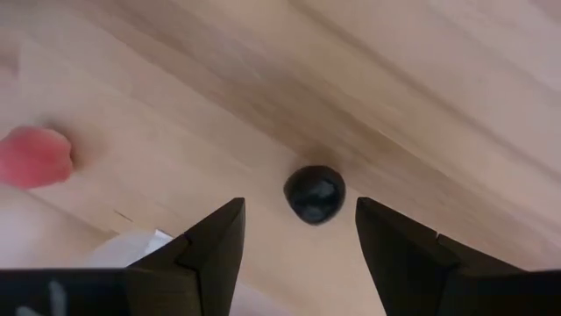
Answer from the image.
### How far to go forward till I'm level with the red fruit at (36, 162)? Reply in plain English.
2.8 cm forward.

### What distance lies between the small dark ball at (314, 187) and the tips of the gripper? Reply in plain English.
Approximately 1.3 cm.

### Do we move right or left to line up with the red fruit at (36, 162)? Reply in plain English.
Left, that's it.

